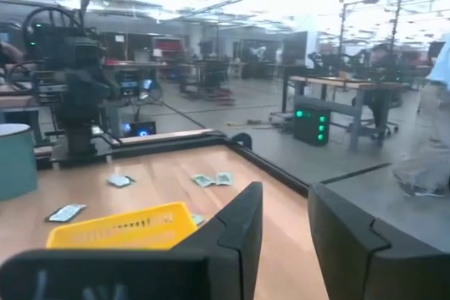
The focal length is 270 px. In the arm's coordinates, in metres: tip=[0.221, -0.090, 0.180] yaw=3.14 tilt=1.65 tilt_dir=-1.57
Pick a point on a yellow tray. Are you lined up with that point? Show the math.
Yellow tray: at (152, 228)
Going straight down, the gripper lands: below the image
Gap right in the image ≈ -0.146 m
Gap up in the image ≈ 0.222 m
Image right, in the arm's axes = (cos(yaw), sin(yaw)) = (cos(3.14), sin(3.14)) = (-1.000, 0.002)
Image up, in the arm's axes = (-sin(yaw), cos(yaw)) = (-0.002, -1.000)
Move = gap right · image right + gap up · image up = -0.146 · (-1.000, 0.002) + 0.222 · (-0.002, -1.000) = (0.146, -0.222) m
Target = tip + move = (0.221, -0.090) + (0.146, -0.222) = (0.367, -0.312) m
Distance to move = √(0.146² + (-0.222)²) = 0.266 m
Lined up (within 0.02 m)? 0.266 ≥ 0.02, so no
